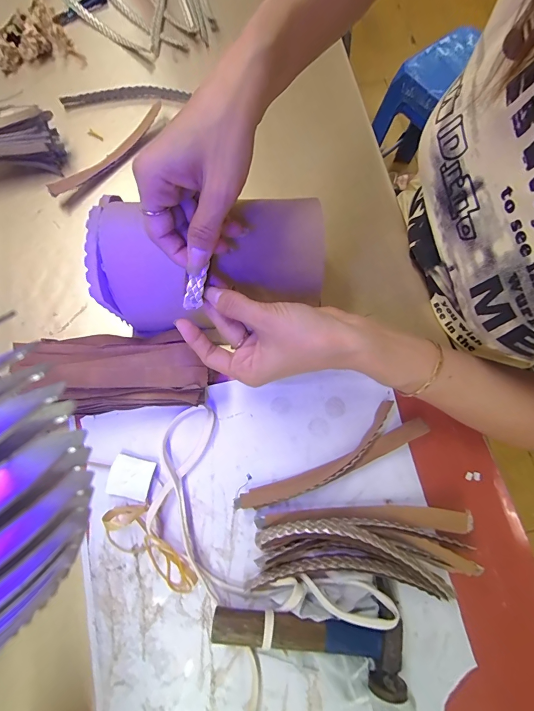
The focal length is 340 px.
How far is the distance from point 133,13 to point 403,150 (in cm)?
105.5

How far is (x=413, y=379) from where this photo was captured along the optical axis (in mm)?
253

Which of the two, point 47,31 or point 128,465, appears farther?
point 47,31

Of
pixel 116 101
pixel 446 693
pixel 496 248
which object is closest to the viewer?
pixel 496 248

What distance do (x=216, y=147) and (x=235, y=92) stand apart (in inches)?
1.28

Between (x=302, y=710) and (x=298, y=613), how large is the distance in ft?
0.270

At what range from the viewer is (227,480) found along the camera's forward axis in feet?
1.087

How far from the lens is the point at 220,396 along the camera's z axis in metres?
0.351

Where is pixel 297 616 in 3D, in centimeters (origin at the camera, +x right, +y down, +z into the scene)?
(2.6, 21.7, 27.8)

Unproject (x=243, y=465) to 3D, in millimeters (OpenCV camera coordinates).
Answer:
(-23, 110, 335)

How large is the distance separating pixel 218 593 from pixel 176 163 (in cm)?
34.7

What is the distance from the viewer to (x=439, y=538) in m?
0.308

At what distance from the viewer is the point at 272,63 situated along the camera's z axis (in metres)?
0.218

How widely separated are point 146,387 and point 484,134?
31.5 centimetres

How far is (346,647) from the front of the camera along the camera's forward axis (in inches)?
10.92

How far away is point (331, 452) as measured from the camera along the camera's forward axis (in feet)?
1.101

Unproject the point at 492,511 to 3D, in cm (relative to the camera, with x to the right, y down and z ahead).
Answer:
(21.6, 14.9, 32.0)

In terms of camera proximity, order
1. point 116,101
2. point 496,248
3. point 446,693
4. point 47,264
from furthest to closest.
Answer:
1. point 116,101
2. point 47,264
3. point 446,693
4. point 496,248

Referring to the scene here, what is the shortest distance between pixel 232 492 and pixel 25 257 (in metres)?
0.363

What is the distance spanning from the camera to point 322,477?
31.5 cm

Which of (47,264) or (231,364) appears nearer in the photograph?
(231,364)

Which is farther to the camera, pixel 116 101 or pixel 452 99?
pixel 116 101

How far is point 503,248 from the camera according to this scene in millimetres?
211
